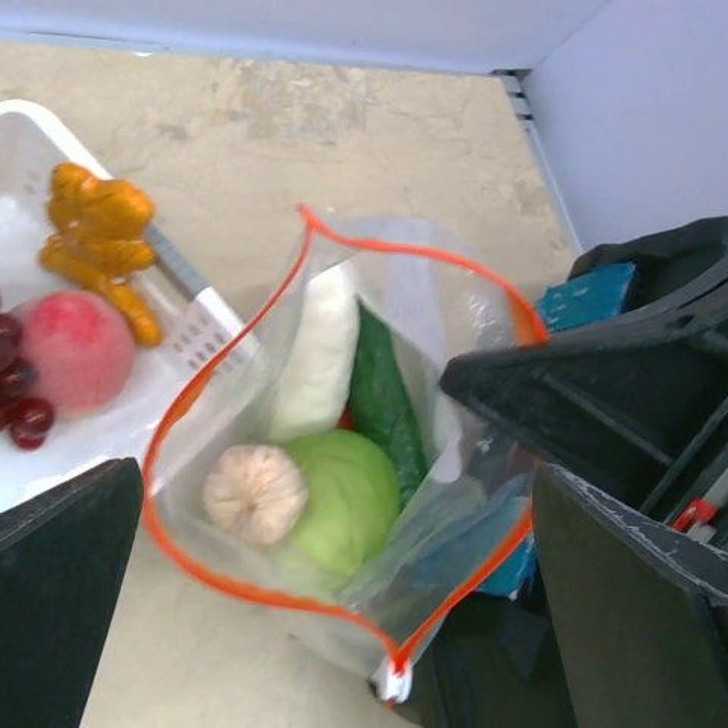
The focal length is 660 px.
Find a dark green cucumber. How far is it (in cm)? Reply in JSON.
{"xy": [382, 402], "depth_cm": 42.4}
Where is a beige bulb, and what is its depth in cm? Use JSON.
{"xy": [254, 493], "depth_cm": 30.7}
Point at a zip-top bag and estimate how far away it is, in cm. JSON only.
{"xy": [458, 531], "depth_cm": 26.3}
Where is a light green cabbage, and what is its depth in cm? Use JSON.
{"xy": [360, 493], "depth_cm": 35.1}
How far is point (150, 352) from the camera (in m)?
0.434
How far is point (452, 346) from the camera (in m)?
0.240
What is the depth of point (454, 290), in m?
0.239
